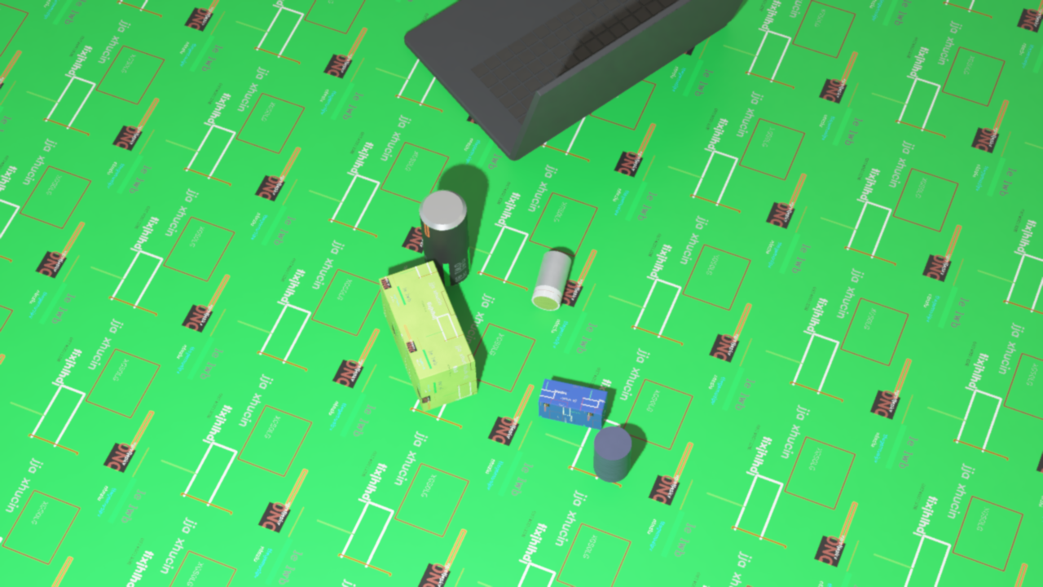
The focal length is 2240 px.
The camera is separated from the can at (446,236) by 2.51 meters.
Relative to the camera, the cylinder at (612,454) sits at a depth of 2.43 meters.
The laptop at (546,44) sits 2.76 meters from the camera.
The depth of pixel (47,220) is 2.67 meters.
